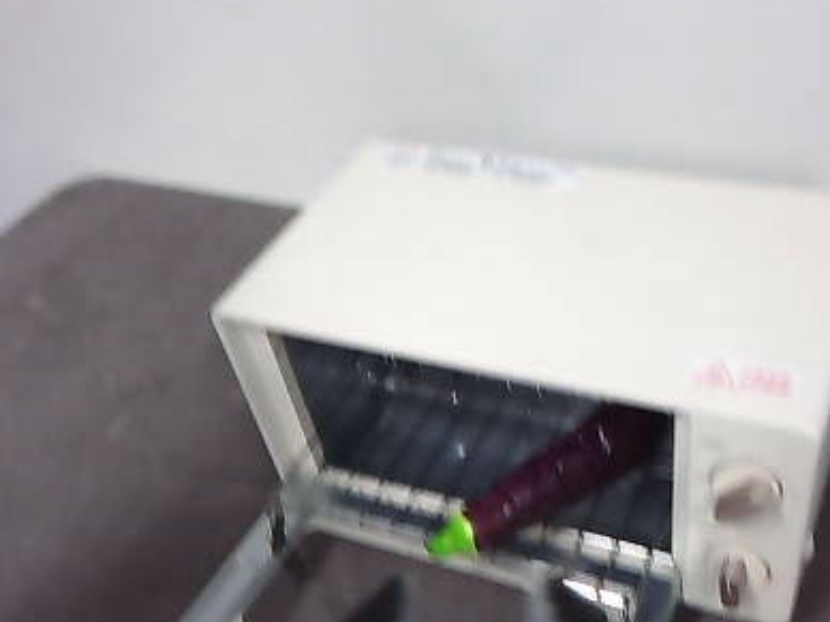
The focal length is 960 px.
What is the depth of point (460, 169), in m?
0.669
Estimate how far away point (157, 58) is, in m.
0.960
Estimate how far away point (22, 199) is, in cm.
121.6
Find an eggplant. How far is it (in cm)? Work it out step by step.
Location: (621, 434)
Opposite edges: (531, 460), (563, 505)
Span in pixels = √((563 − 531)² + (505 − 460)²) = 55 px
True span ≈ 3.3 cm
Distance from the camera = focal length × true span / span in pixels = 960 × 3.3 / 55 = 57.6 cm
